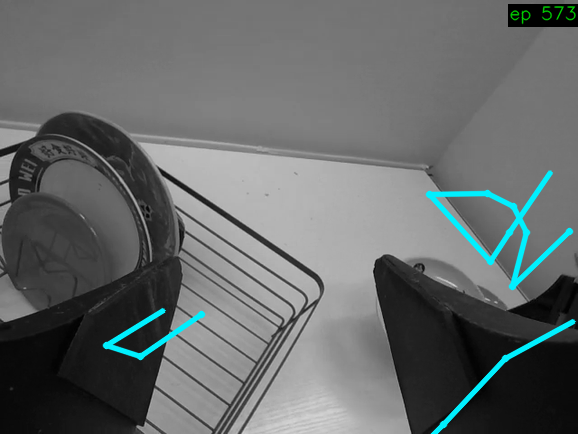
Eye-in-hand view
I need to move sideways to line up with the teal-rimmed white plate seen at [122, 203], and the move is 163 millimetres to the left.
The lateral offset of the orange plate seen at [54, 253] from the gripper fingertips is 246 millimetres to the left.
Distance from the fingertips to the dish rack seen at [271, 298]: 395 millimetres.
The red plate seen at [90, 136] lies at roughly 341 millimetres from the camera.
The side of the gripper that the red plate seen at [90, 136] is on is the left.
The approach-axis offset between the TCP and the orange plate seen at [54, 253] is 128 millimetres.
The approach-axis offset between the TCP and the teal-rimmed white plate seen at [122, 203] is 154 millimetres.
